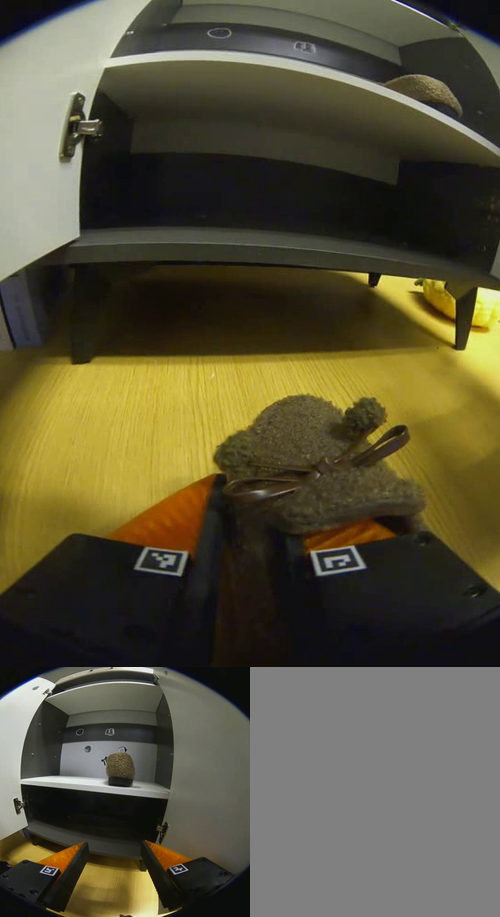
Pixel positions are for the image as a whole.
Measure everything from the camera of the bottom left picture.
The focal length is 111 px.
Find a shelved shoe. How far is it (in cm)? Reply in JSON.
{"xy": [120, 769], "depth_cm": 24.3}
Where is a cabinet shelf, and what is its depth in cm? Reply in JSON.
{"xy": [70, 783], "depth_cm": 27.1}
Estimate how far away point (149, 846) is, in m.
0.12
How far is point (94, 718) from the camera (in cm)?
45.7
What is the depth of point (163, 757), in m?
0.35
